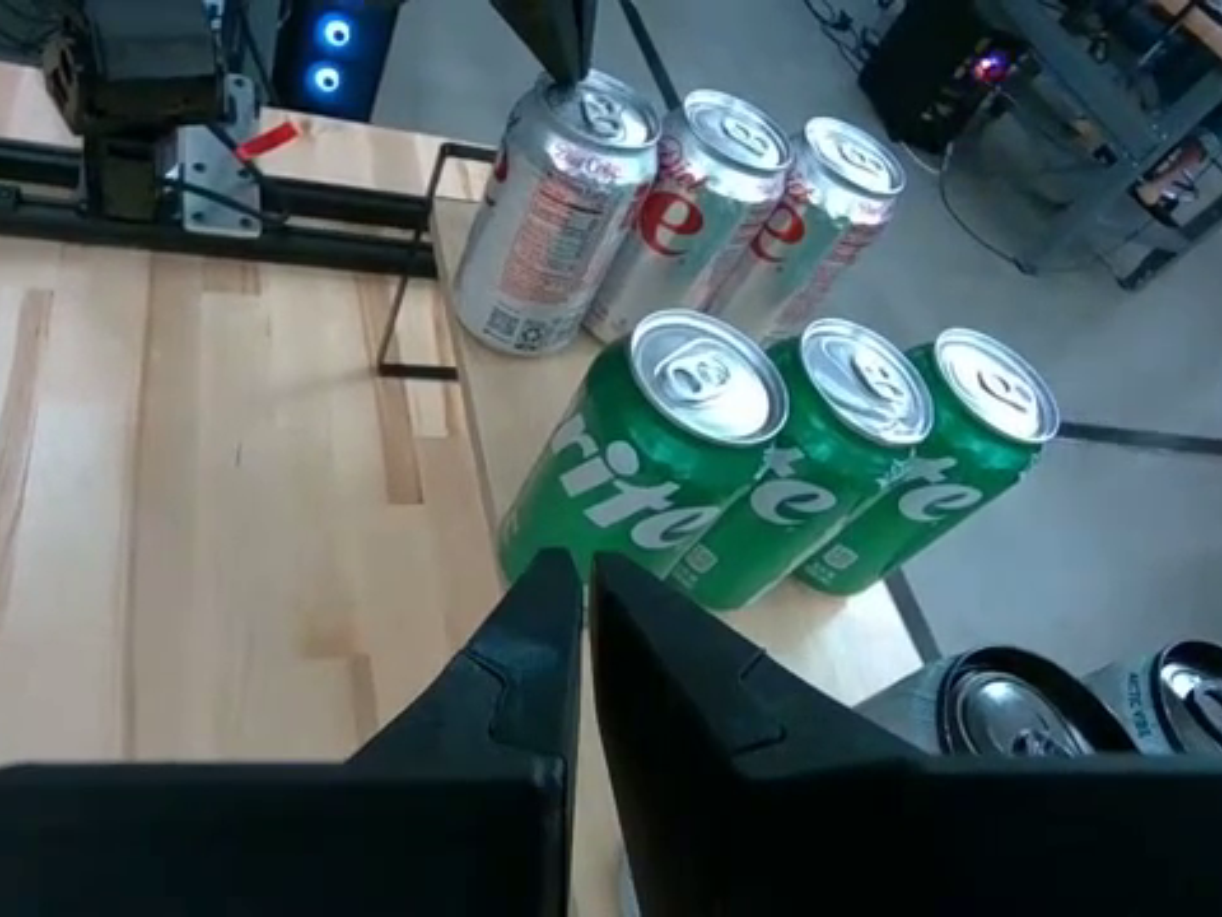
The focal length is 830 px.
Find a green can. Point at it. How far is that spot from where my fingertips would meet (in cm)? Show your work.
Where the fingertips would meet: pixel (601, 590), depth ≈ 10.9 cm
Green can: pixel (655, 449), depth ≈ 24.8 cm
Ahead = object depth - fingertip depth = 24.8 - 10.9 = 13.9 cm
Right of the fingertips ≈ 3.0 cm
Down from the fingertips ≈ -1.8 cm
Total distance = √(ahead² + right² + down²) = √(13.9² + 3.0² + (-1.8)²) = 14.3 cm
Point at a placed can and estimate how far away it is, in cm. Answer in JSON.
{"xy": [859, 393], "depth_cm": 27.5}
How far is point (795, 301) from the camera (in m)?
0.42
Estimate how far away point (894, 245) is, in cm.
263.6
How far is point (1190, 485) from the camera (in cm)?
235.6
